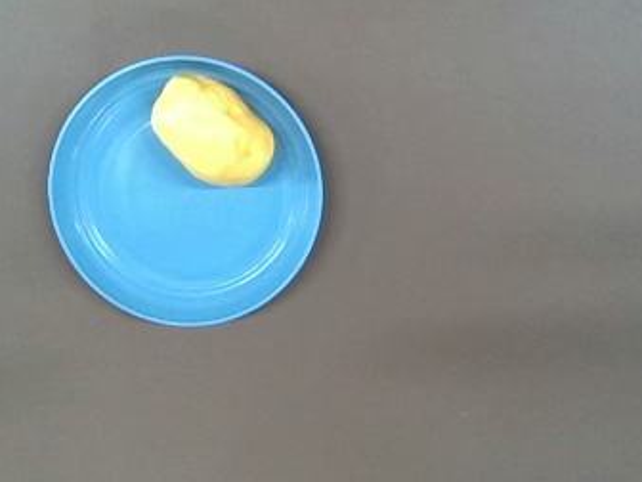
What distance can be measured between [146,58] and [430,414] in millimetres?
357

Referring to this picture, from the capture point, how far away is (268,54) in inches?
21.29

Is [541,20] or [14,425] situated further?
[14,425]

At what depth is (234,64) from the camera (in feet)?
1.776

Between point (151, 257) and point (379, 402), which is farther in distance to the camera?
point (379, 402)

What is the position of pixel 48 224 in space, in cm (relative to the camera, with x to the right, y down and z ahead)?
(-20.9, -1.2, 56.1)

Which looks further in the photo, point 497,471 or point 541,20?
point 497,471

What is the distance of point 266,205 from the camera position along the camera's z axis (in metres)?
0.556

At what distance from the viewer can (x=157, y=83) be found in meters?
0.532

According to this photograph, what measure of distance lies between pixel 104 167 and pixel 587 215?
1.215ft

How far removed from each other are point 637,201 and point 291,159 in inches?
10.63

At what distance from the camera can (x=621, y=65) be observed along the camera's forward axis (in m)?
0.554

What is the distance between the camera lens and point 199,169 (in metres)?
0.513

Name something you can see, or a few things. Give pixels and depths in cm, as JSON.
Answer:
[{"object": "plate", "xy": [180, 241], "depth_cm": 56.1}, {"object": "potato", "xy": [213, 131], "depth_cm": 49.8}]

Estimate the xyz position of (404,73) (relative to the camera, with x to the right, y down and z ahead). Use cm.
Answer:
(6.1, -12.3, 54.8)

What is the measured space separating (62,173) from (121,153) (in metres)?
0.045

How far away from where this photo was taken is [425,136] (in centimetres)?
55.8

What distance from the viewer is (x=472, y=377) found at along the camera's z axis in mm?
600
